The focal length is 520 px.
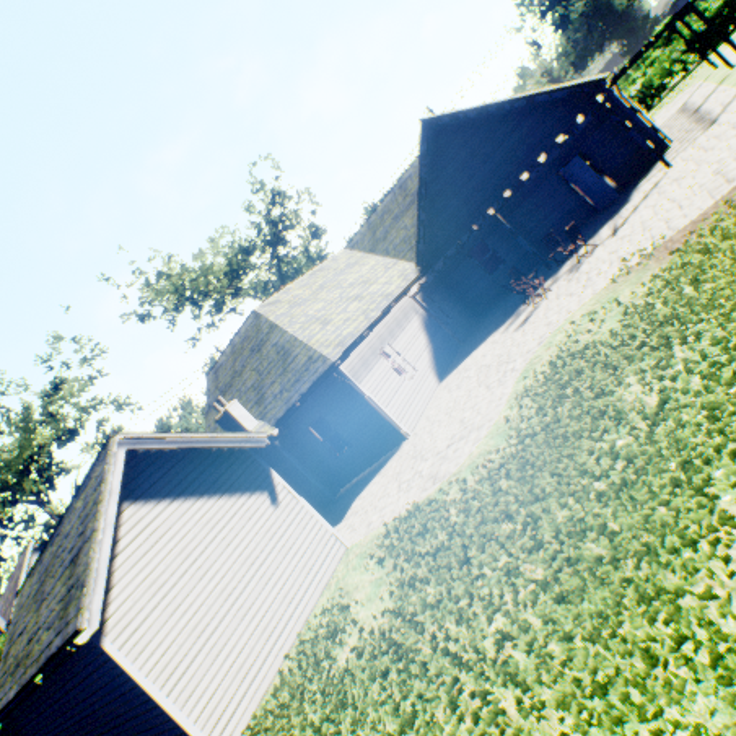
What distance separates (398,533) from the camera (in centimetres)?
1114

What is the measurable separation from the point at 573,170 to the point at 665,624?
1949 cm

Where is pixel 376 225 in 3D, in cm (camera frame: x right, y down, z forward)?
(43, -815, 2929)

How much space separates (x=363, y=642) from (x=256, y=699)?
3.15m

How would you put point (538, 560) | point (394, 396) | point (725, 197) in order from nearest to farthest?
point (538, 560) → point (725, 197) → point (394, 396)

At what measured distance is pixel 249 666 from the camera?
10315 millimetres

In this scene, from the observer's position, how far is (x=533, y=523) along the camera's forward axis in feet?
23.7

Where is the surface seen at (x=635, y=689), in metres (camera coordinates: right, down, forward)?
(2.06, 2.48, 4.31)

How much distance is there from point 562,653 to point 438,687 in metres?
1.81

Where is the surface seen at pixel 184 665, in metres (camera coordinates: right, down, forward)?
(-3.39, 5.42, 9.64)

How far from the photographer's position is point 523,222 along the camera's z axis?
22.3 metres

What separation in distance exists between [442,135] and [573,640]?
20823 mm

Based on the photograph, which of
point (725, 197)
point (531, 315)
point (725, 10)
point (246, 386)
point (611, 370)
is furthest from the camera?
point (725, 10)

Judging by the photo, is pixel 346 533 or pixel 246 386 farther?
pixel 246 386

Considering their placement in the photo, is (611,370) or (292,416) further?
(292,416)

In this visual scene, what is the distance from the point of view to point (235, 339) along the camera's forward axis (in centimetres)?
2495

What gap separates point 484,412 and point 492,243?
12669 millimetres

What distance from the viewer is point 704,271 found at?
29.2 ft

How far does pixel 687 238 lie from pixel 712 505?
751cm

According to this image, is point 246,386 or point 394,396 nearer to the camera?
point 394,396

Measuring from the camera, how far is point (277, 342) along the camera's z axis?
20659 millimetres

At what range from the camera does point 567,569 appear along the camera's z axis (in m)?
6.01

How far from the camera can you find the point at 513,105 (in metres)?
20.0
